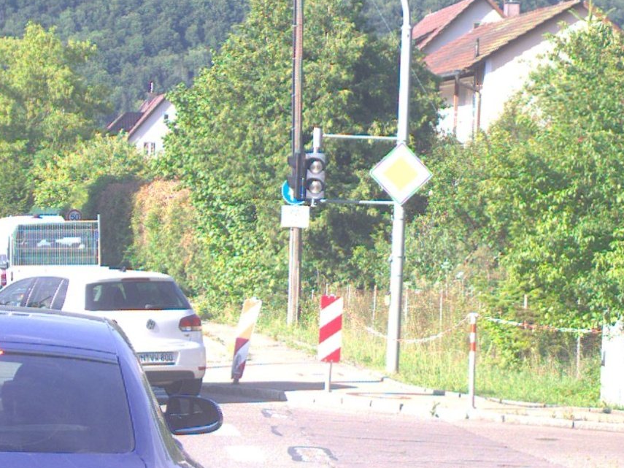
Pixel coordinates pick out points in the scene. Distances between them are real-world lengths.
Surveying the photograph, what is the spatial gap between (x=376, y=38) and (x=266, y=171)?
3763 mm

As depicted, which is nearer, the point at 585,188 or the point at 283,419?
the point at 283,419

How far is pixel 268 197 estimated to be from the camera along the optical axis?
189ft

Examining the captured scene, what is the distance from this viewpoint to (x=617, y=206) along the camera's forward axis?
3032 cm

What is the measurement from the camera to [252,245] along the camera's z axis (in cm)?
6048

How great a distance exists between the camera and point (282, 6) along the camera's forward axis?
5593 centimetres

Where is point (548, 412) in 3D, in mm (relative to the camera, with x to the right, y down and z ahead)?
(2555, 1919, 27187)

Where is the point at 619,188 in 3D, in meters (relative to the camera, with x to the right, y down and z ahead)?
(3.60, -0.53, 29.61)

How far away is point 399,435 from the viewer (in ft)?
77.0

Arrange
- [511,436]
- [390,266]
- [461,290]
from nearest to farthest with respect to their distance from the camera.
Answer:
[511,436] → [461,290] → [390,266]

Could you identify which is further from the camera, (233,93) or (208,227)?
(208,227)

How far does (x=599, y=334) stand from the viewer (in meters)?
31.3

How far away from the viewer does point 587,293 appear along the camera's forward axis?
103 ft

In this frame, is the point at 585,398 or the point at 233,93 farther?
the point at 233,93

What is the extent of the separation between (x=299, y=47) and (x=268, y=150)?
7.76ft

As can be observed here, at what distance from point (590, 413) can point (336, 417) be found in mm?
2884

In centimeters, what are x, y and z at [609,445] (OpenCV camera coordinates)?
(283, 200, 2396)

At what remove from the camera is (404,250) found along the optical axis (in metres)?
50.6

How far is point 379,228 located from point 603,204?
2508 cm

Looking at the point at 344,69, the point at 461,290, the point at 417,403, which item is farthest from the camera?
the point at 344,69

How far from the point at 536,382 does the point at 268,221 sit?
87.0ft

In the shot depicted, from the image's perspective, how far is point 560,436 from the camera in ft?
82.0

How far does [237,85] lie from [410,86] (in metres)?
4.04
